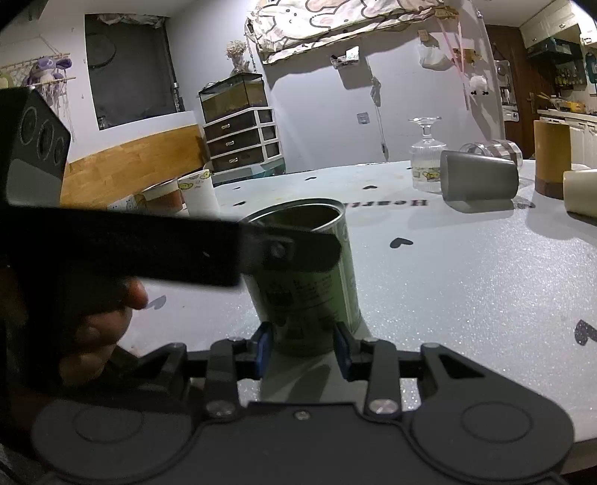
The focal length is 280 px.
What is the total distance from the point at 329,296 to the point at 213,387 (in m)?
0.091

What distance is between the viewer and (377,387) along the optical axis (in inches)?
2.52

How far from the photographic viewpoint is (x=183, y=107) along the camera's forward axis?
1.421m

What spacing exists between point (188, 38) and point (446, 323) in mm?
1907

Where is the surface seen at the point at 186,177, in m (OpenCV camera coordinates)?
(-0.212, -0.146, 0.446)

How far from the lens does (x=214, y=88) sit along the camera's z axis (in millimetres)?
1161

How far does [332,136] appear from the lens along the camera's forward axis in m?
1.241

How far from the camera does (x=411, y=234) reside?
11.21 inches

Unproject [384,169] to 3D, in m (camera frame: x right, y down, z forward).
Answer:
(0.184, -0.209, 0.604)

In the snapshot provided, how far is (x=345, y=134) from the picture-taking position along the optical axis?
121.3 cm

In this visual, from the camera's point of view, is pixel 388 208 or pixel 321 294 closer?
pixel 321 294

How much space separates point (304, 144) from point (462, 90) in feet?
2.681

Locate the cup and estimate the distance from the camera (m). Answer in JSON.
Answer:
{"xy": [310, 287], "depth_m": 0.140}

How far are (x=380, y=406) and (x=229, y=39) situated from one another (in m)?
1.692

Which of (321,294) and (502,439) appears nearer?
(502,439)

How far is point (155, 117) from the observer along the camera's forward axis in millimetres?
1210

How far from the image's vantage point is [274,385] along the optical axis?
15.1cm

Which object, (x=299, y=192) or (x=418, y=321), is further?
(x=299, y=192)
